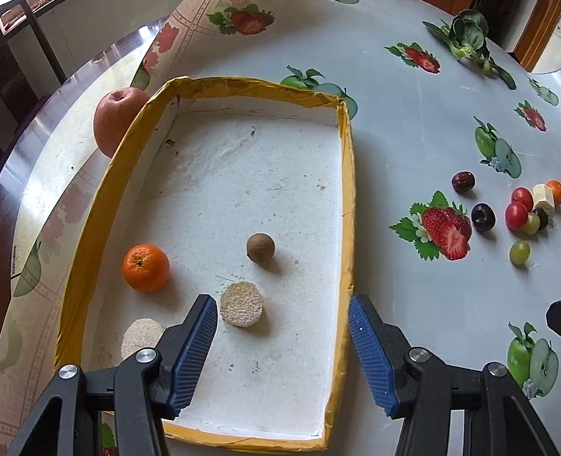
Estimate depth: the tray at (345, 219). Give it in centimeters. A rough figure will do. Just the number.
21
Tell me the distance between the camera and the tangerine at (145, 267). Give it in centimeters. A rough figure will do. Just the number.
18
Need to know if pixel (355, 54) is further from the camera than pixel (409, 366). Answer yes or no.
Yes
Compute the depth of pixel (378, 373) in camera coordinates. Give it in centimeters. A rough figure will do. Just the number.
8
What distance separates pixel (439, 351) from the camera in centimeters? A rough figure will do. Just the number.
18
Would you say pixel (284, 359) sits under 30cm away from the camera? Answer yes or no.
Yes
